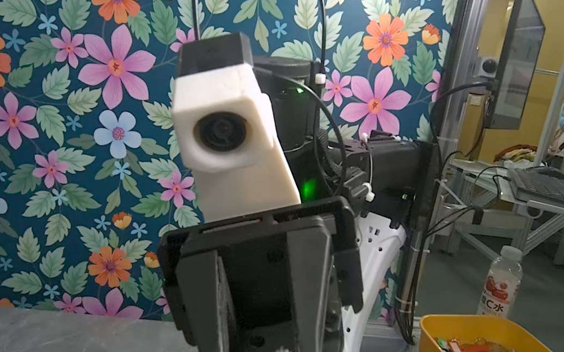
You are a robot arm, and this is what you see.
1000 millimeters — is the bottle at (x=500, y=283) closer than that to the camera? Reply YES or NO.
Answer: YES
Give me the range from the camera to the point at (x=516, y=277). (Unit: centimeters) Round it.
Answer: 83 centimeters
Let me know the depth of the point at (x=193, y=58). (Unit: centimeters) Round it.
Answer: 15 centimeters
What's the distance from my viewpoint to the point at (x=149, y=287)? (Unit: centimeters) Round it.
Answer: 79 centimeters
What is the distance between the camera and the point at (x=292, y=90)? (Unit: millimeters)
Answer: 244 millimeters
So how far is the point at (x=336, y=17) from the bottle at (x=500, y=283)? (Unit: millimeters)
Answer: 668 millimeters
